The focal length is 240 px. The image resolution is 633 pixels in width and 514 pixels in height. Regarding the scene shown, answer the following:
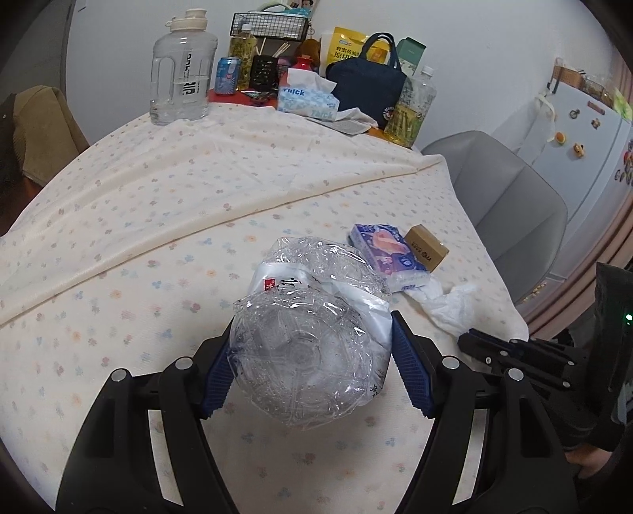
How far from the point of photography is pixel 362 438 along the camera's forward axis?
11.9 centimetres

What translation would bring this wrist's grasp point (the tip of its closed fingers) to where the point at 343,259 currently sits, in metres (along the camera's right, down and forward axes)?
(0.013, -0.032, -0.017)

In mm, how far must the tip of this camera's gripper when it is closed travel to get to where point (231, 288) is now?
75

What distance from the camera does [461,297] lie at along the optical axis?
201 millimetres

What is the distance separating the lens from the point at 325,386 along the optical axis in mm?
82

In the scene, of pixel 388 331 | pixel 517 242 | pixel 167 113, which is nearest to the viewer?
pixel 388 331

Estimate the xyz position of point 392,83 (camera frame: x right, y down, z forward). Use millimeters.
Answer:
(201, -450, 505)

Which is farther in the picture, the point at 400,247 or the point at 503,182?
the point at 503,182

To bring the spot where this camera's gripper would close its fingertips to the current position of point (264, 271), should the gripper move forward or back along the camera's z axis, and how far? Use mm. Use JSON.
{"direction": "back", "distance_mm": 22}

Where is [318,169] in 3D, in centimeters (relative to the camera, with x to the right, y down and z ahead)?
(0.3, -11.3, 31.5)

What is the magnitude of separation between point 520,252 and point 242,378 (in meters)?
0.631

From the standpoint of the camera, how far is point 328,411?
0.081 meters

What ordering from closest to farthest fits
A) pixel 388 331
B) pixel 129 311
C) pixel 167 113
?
pixel 388 331
pixel 129 311
pixel 167 113

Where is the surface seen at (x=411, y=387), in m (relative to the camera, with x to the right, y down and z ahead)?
(0.036, 0.050, 0.076)

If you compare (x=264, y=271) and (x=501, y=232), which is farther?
(x=501, y=232)

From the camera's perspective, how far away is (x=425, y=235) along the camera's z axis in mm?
235

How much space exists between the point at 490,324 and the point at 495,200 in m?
0.479

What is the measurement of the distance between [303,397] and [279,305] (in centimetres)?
3.8

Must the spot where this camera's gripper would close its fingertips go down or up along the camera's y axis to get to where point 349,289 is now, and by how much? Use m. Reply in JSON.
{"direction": "up", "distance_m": 0.019}

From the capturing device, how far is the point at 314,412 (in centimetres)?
8.0

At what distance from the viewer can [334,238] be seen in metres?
0.237

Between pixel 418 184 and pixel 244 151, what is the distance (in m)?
0.301

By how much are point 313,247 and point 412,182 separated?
0.356 meters

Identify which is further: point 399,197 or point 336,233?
point 399,197

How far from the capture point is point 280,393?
0.081 metres

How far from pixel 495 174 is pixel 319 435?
71.0cm

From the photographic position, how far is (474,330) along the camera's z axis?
0.176m
